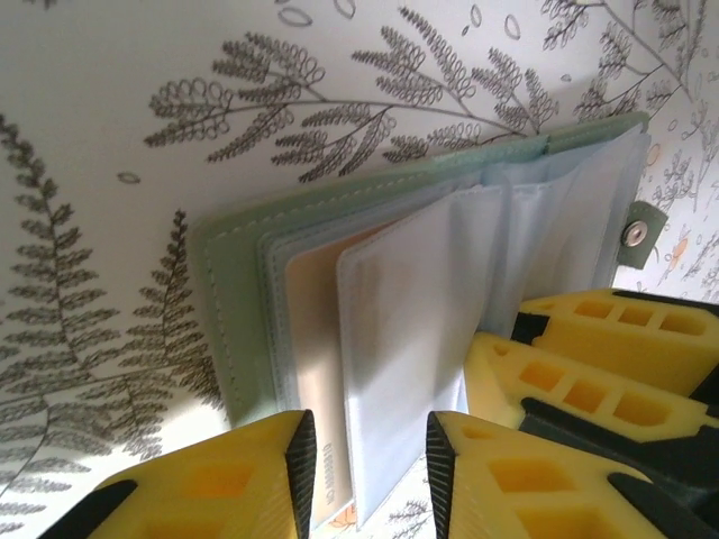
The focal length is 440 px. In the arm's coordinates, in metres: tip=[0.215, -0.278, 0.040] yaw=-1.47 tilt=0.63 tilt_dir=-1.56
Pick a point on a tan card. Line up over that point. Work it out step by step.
Tan card: pixel (317, 337)
Spot straight below the gripper: (331, 387)
Error right in the picture: about -0.001 m
Error up in the picture: about 0.015 m
Picture right, in the arm's axes = (cos(yaw), sin(yaw)) = (cos(-1.47), sin(-1.47)) = (0.101, -0.995)
Picture up, in the arm's axes = (-sin(yaw), cos(yaw)) = (0.995, 0.101)
Move = error right * picture right + error up * picture up = -0.001 * (0.101, -0.995) + 0.015 * (0.995, 0.101) = (0.015, 0.003) m
New position = tip + move = (0.215, -0.278) + (0.015, 0.003) = (0.230, -0.275) m
Distance to move = sqrt(0.015^2 + 0.003^2) = 0.015 m
Lined up to begin with (within 0.02 m)? 0.015 < 0.02, so yes
